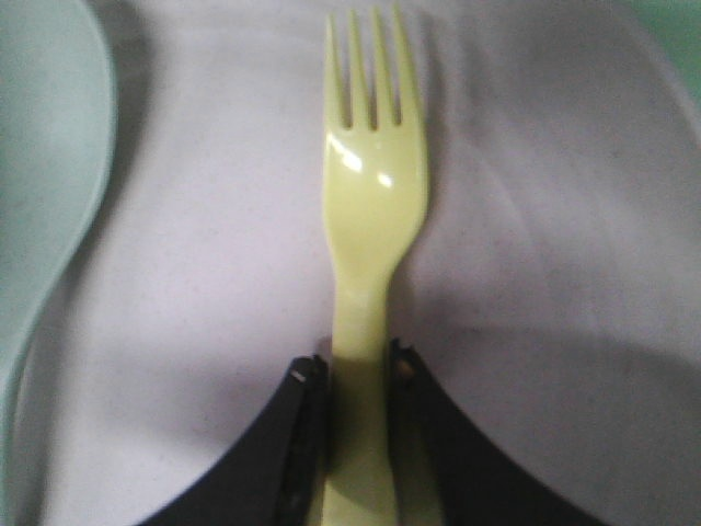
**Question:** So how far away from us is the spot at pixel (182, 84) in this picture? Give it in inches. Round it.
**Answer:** The depth is 5 inches.

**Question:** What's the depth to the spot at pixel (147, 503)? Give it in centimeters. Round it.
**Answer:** 14 centimeters or so.

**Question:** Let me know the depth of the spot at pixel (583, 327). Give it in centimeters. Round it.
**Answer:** Depth: 12 centimeters.

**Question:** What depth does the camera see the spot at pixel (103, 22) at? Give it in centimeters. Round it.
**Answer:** 13 centimeters.

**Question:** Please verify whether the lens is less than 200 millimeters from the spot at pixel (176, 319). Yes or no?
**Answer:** yes

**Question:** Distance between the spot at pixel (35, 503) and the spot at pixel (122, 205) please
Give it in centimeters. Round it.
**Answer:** It comes to 8 centimeters.

